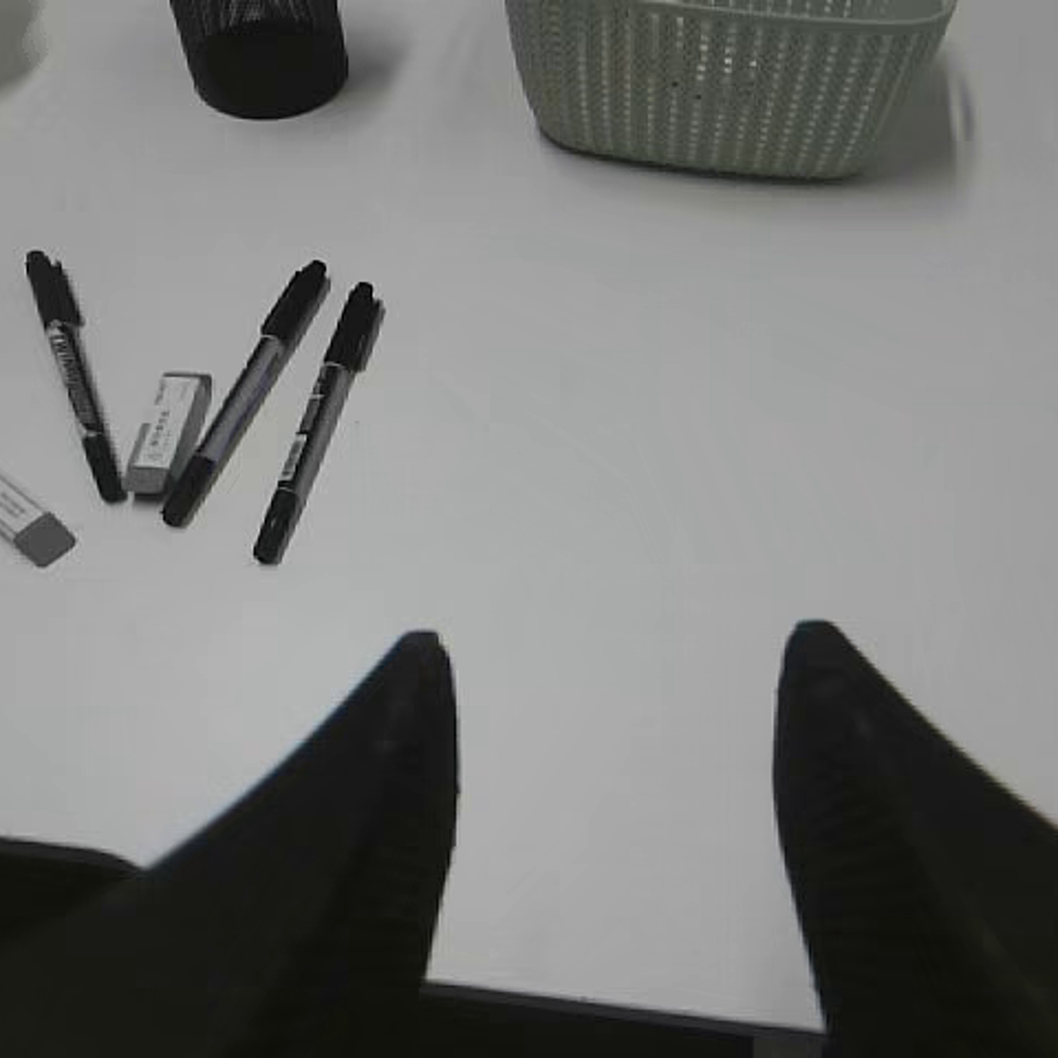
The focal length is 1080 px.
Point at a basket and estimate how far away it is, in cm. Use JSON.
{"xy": [721, 87], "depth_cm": 47.2}
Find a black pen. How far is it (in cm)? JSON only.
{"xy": [349, 353], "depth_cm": 42.7}
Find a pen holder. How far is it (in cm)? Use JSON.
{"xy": [265, 56], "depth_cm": 50.5}
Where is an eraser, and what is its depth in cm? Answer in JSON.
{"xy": [168, 439], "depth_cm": 39.3}
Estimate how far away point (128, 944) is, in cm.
6.5
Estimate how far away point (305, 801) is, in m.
0.083
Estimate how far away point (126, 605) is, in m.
0.365
